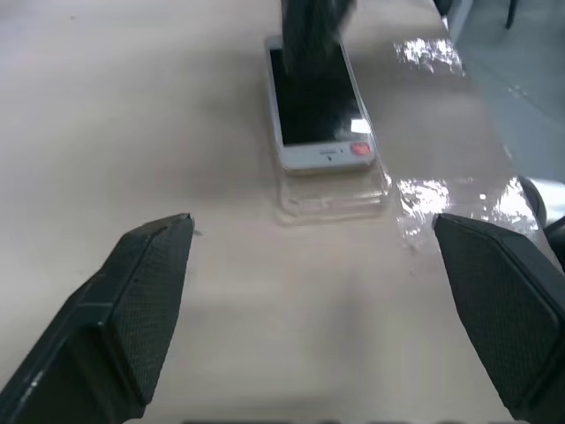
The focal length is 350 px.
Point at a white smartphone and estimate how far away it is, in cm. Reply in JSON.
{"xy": [322, 127], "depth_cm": 19.7}
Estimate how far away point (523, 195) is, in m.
0.183
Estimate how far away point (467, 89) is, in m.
0.233
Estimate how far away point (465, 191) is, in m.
0.185
